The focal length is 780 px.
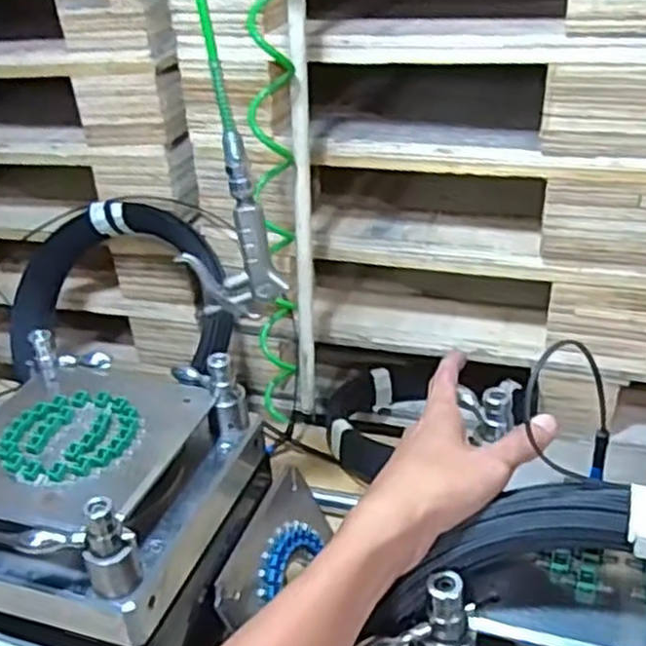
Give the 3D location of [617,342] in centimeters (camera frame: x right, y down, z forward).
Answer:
(35.3, 2.5, 93.9)

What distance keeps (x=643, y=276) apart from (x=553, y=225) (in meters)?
0.12

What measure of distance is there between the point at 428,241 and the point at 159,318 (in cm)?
45.4

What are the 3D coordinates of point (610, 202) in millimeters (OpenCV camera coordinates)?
(317, -132, 870)

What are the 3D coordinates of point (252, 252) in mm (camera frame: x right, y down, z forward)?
(-64, -62, 709)

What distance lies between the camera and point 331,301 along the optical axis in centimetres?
110.1

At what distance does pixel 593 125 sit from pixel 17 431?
0.65m

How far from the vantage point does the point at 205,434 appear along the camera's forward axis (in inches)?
25.02

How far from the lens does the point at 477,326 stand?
102.5cm

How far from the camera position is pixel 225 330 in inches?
38.94

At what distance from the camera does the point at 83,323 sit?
1.29 metres

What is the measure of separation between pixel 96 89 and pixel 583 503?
854 millimetres

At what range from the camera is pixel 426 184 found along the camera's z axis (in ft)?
3.74

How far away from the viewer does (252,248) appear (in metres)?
0.71

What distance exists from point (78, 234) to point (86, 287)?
150 millimetres

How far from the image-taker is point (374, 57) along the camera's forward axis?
0.89 m

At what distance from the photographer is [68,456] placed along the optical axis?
0.56 m

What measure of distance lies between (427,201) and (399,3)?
29.1cm
